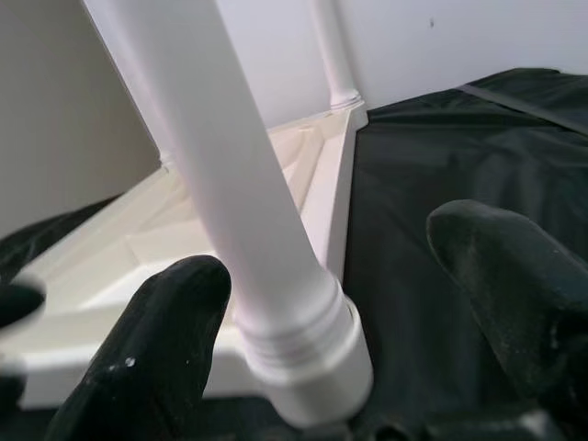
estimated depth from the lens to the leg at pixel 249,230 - 12.8 cm
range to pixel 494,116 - 44.8 cm
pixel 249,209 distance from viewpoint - 12.6 cm
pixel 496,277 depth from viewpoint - 7.3 cm
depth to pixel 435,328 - 19.1 cm
